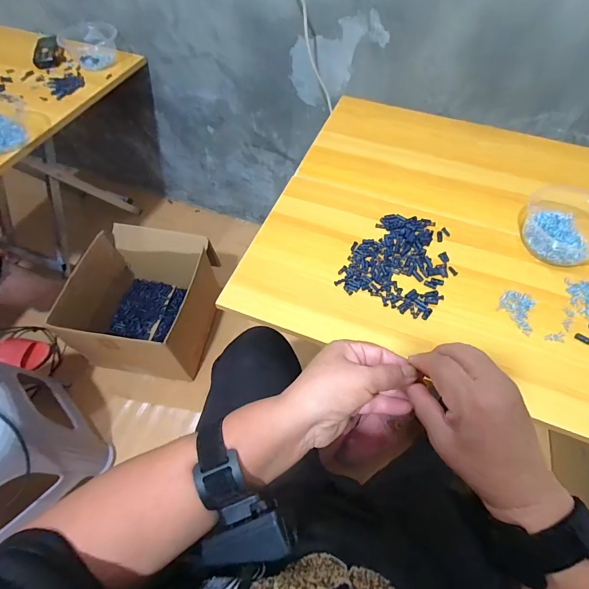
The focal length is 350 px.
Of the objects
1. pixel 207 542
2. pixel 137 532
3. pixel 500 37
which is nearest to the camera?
pixel 137 532

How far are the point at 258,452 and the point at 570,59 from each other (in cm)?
82.1

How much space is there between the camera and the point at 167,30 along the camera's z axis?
0.819 m

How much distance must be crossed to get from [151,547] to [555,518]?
27.2 cm

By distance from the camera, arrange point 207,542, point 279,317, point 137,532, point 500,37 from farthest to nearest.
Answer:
point 500,37, point 279,317, point 207,542, point 137,532

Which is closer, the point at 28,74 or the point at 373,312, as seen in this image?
the point at 373,312

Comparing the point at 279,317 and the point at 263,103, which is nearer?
the point at 279,317

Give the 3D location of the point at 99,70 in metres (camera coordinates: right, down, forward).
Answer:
(-0.487, -0.559, 0.872)

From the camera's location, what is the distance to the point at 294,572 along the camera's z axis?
0.830 ft

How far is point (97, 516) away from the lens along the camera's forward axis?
0.797ft

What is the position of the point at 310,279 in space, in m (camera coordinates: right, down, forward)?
(0.025, -0.023, 0.519)

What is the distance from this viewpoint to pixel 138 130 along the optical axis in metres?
1.216

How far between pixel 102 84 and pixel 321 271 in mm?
768

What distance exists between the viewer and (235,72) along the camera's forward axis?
0.835 m

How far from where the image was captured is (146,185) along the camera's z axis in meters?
1.374

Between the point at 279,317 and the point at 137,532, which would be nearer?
the point at 137,532

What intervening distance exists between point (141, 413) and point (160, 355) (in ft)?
0.540

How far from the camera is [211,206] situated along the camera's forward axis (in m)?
1.265

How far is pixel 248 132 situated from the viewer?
98.2cm

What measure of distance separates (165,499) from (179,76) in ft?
3.275

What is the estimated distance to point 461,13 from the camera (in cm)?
61.2

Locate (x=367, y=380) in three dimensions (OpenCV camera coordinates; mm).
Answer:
(59, 69, 278)

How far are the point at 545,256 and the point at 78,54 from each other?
112.2 cm
